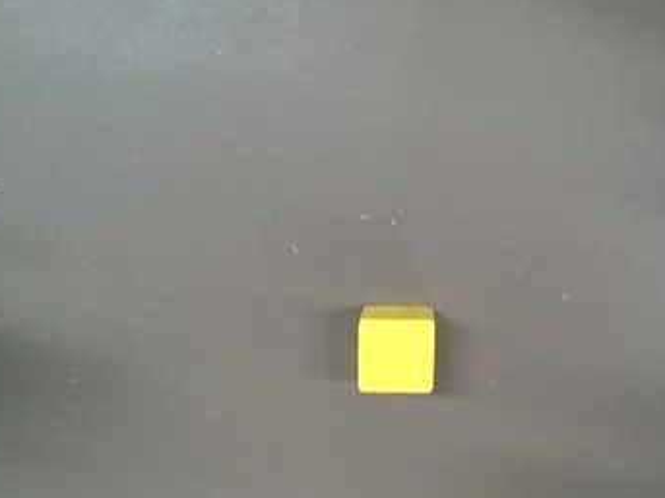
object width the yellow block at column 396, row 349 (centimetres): 5.2
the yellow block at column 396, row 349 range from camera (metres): 0.485
